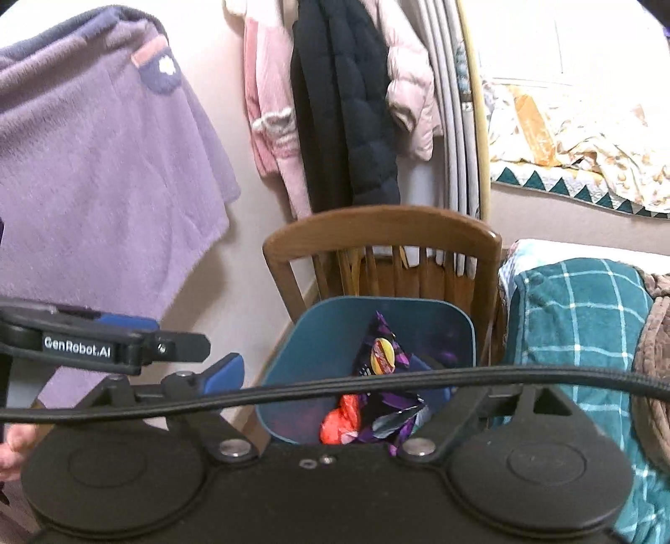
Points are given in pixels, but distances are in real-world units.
How far is point x=382, y=310 to point x=452, y=207?
Answer:
1.072 metres
So how far away from us is point x=328, y=97 in this picture?
Answer:
0.782 metres
depth of point x=173, y=68
Answer:
0.531 metres
How far does point x=394, y=35 lie from the point of view of this shot?
Answer:
0.765 metres
